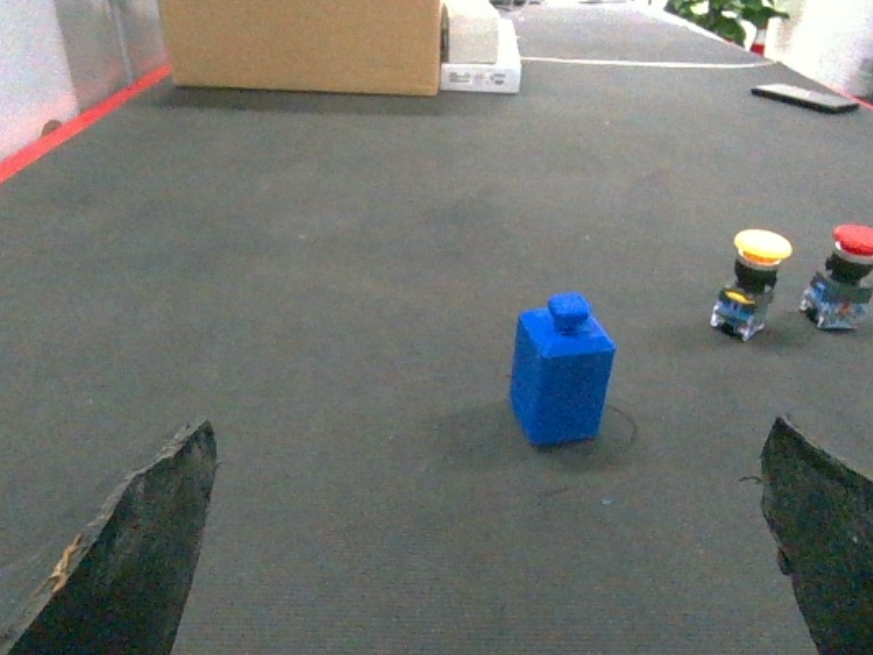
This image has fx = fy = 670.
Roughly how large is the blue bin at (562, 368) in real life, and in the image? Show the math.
True size ≈ 9.5 cm
Edges: (555, 444), (571, 292)
Size in the image = sqrt((571 - 555)^2 + (444 - 292)^2) = 153 px
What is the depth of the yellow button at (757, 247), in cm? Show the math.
True size ≈ 4.0 cm
Edges: (735, 247), (791, 247)
Size in the image = 791 - 735 = 56 px
Distance = focal length * true size / size in the image = 670 * 4.0 / 56 = 47.9 cm
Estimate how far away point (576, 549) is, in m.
0.35
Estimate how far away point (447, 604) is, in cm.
32.0
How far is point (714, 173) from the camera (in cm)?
85.4
